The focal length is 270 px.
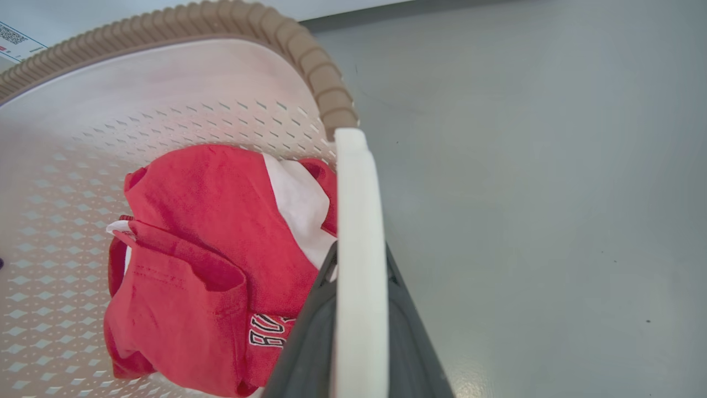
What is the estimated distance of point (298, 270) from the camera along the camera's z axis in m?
0.163

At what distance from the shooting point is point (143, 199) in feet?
0.610

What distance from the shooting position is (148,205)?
0.605ft

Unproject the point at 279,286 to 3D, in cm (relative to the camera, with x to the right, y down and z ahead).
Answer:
(-4.5, 5.3, 16.7)

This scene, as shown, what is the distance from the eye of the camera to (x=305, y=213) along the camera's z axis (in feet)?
0.552

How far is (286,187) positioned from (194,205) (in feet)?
0.218

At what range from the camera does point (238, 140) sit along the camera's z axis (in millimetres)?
187

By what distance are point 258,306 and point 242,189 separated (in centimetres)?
7.5

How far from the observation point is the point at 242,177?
0.174 meters

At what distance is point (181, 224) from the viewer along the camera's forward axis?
18.0 centimetres

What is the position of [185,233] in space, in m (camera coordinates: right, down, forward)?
(-0.111, 0.022, 0.179)

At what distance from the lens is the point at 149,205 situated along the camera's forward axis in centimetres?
18.4
